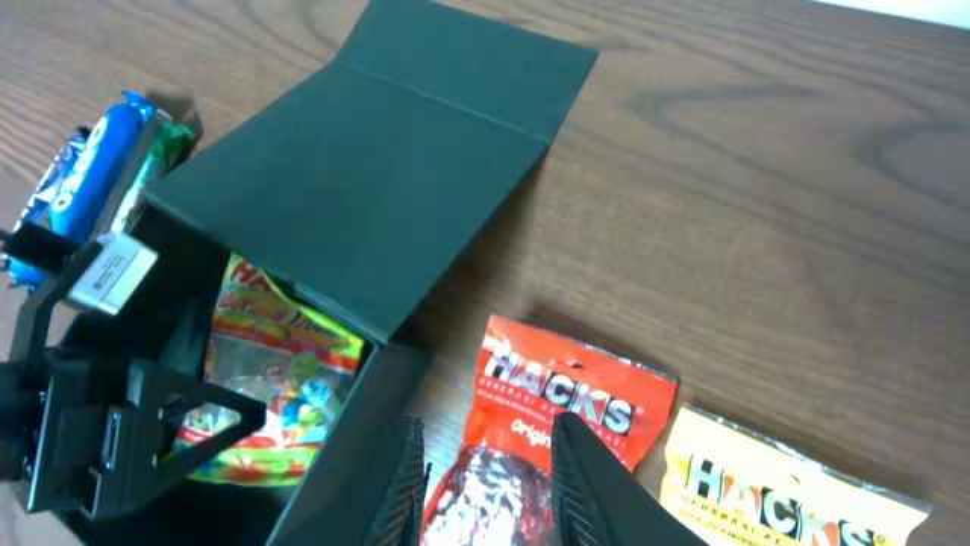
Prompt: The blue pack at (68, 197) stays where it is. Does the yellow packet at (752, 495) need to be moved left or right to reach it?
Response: Left.

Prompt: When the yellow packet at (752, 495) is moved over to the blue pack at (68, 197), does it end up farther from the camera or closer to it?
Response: Farther.

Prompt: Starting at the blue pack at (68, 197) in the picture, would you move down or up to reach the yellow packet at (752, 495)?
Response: Down.

